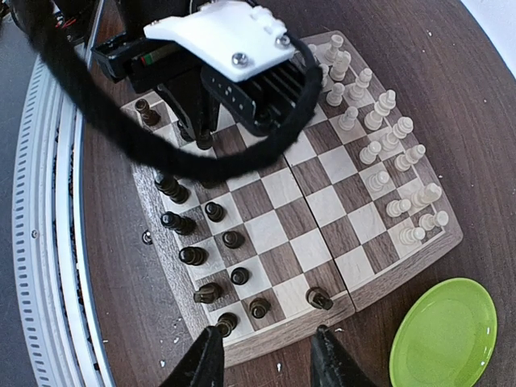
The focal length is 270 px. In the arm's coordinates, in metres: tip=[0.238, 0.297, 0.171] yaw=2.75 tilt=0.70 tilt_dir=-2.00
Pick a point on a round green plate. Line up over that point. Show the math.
Round green plate: at (445, 339)
Going straight down, the gripper lands at: (262, 301)
Error right in the picture ≈ 0.199 m
Error up in the picture ≈ -0.069 m
Picture right, in the arm's axes = (cos(yaw), sin(yaw)) = (cos(2.75), sin(2.75)) = (-0.924, 0.382)
Picture up, in the arm's axes = (-sin(yaw), cos(yaw)) = (-0.382, -0.924)
Move = error right · picture right + error up · picture up = 0.199 · (-0.924, 0.382) + (-0.069) · (-0.382, -0.924) = (-0.158, 0.140) m
New position = tip + move = (0.238, 0.297) + (-0.158, 0.140) = (0.080, 0.437) m
Distance to move = √((-0.158)² + 0.140²) = 0.211 m
Lined up to begin with (within 0.02 m)? 0.211 ≥ 0.02, so no
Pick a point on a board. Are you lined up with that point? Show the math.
Board: at (310, 221)
Going straight down, the gripper lands at: (262, 301)
Error right in the picture ≈ 0.043 m
Error up in the picture ≈ 0.068 m
Picture right, in the arm's axes = (cos(yaw), sin(yaw)) = (cos(2.75), sin(2.75)) = (-0.924, 0.382)
Picture up, in the arm's axes = (-sin(yaw), cos(yaw)) = (-0.382, -0.924)
Move = error right · picture right + error up · picture up = 0.043 · (-0.924, 0.382) + 0.068 · (-0.382, -0.924) = (-0.066, -0.046) m
New position = tip + move = (0.238, 0.297) + (-0.066, -0.046) = (0.172, 0.251) m
Distance to move = √((-0.066)² + (-0.046)²) = 0.080 m
Lined up (within 0.02 m)? 0.080 ≥ 0.02, so no
